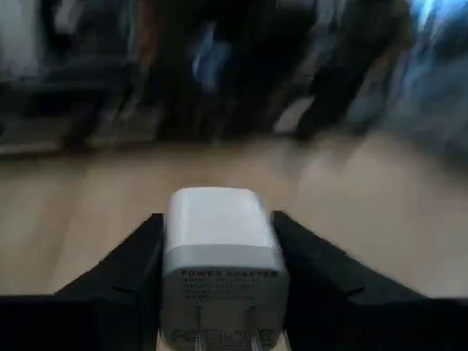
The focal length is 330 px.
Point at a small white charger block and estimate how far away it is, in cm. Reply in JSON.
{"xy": [223, 273], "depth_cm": 7.2}
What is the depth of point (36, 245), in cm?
25.7
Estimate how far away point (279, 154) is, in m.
0.367
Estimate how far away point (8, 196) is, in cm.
31.4
